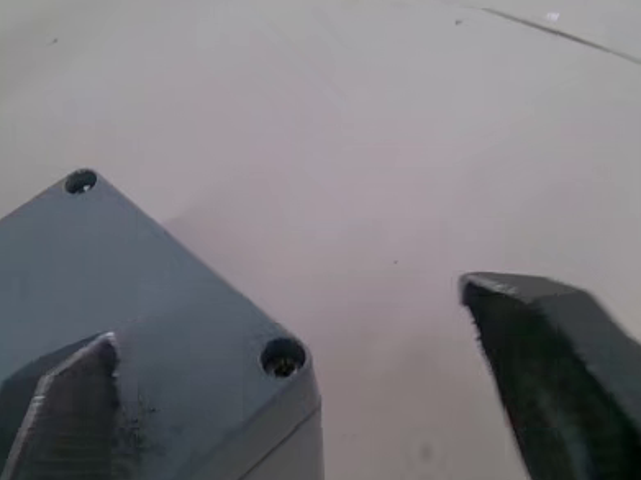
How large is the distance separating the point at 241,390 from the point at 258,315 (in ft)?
0.050

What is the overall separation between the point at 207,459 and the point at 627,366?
0.057m

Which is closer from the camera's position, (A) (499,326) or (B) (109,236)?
(A) (499,326)

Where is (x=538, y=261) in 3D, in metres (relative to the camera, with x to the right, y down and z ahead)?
(0.056, 0.006, 0.173)

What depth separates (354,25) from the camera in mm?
255

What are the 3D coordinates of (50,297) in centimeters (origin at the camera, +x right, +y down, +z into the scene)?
(-5.1, 1.1, 11.5)

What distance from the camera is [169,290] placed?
115mm

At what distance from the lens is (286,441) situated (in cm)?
10.9

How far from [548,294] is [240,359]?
48 millimetres

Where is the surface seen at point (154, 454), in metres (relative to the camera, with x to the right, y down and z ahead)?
(-0.025, 0.033, 0.093)

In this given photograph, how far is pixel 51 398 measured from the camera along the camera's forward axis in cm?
7.6

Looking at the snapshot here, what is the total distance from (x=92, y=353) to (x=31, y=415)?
2.5cm

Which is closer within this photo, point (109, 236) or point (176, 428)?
point (176, 428)

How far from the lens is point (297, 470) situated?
0.390ft

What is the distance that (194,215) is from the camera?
187 mm

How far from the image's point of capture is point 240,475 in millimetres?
102

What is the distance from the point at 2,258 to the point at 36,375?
52 mm

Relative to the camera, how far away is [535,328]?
0.268ft

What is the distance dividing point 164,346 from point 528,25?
0.675ft

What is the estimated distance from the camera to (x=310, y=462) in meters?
0.122
